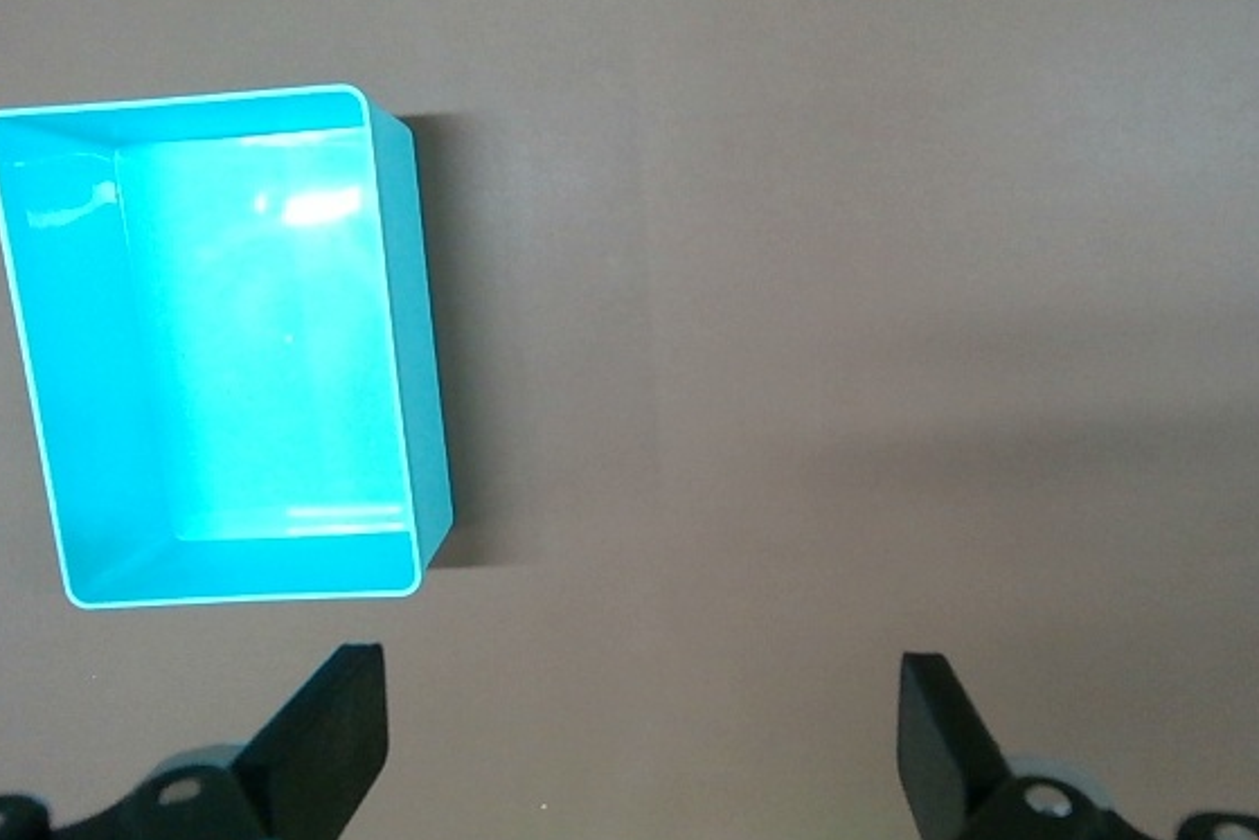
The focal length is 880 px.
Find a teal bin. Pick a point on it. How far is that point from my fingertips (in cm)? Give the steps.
Where the fingertips would meet: at (643, 702), depth ~ 16.4 cm
Teal bin: at (219, 255), depth ~ 63.5 cm
Forward = object depth - fingertip depth = 63.5 - 16.4 = 47.1 cm
Right of the fingertips ~ -34.0 cm
Down from the fingertips ~ -14.8 cm
Distance = sqrt(forward**2 + right**2 + down**2) = sqrt(47.1**2 + (-34.0)**2 + (-14.8)**2) = 59.9 cm
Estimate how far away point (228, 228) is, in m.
0.632
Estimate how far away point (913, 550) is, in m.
0.651
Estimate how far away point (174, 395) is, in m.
0.652
